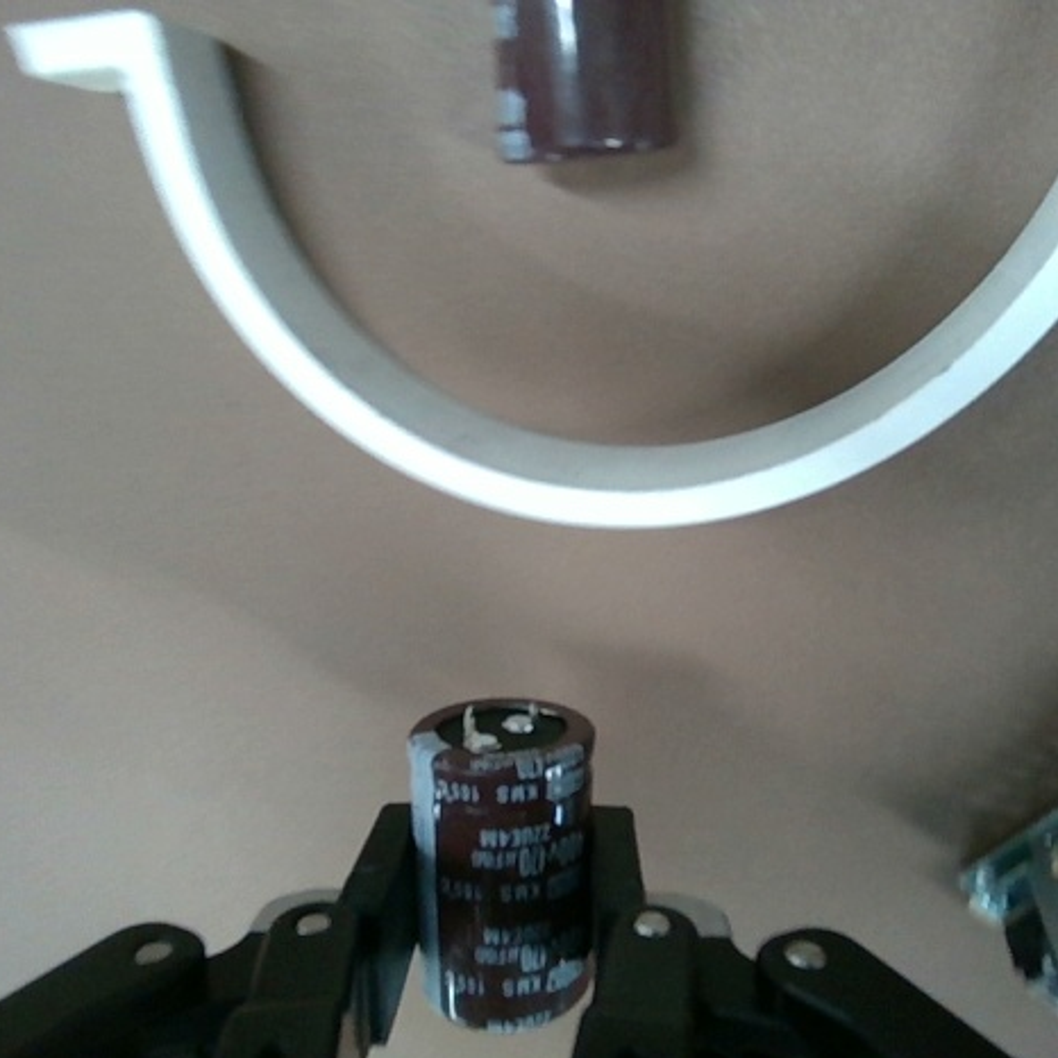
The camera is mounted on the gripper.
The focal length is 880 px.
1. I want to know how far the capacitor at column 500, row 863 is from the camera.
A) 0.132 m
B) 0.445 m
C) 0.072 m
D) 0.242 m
A
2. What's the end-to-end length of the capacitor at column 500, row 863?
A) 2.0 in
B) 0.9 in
A
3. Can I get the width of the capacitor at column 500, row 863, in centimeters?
2.7 cm
